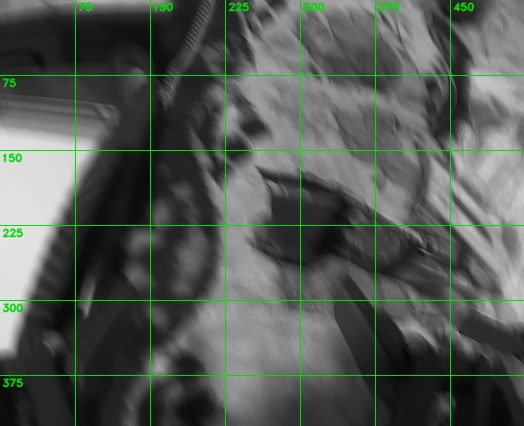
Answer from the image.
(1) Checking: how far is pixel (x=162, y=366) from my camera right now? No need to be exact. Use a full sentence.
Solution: The depth at pixel (x=162, y=366) is 15 cm.
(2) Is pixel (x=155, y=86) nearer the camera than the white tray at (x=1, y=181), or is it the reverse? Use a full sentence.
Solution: In the depth comparison of pixel (x=155, y=86) and the white tray at (x=1, y=181), the closer one is the white tray at (x=1, y=181).
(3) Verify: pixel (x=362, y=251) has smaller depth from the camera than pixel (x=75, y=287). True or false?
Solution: false
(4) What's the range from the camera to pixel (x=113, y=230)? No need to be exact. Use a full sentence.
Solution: The camera is separated from pixel (x=113, y=230) by 17 cm.
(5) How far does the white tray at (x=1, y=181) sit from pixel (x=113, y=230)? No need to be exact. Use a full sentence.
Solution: A straight line from pixel (x=113, y=230) to the white tray at (x=1, y=181) would be 11 cm long.
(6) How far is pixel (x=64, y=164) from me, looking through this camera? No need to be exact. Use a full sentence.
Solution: The distance from the camera to pixel (x=64, y=164) is 18 cm.
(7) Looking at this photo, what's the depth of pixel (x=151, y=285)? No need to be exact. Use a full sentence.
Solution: In camera coordinates, pixel (x=151, y=285) has a depth of 17 cm.
